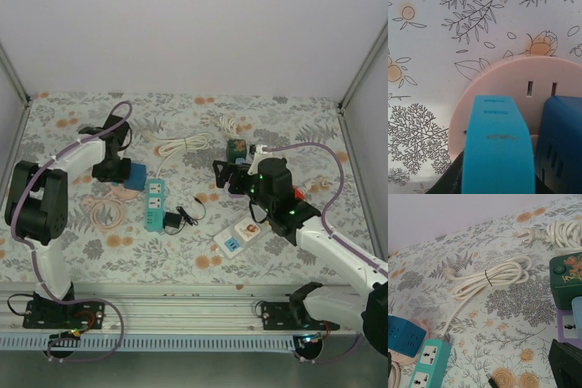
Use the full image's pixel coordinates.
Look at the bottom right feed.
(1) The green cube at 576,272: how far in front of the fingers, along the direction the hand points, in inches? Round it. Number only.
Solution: 5
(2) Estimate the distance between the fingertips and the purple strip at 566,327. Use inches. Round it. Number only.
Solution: 8
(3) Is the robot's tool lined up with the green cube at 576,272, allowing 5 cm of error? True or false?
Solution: false
